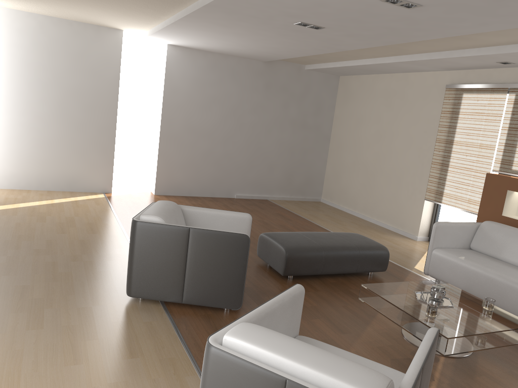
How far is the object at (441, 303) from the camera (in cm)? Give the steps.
Opposite edges: (415, 295), (453, 305)
Physical size ≈ 31.0 cm
Apparent size = √((453 − 415)² + (305 − 295)²) = 39 px
Focal length ≈ 450 px
Depth = focal length × physical size ÷ apparent size = 450 × 31.0 ÷ 39 = 357.7 cm
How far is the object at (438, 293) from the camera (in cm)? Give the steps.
Opposite edges: (430, 292), (446, 292)
Physical size ≈ 12.6 cm
Apparent size = 446 − 430 = 16 px
Depth = focal length × physical size ÷ apparent size = 450 × 12.6 ÷ 16 = 354.4 cm
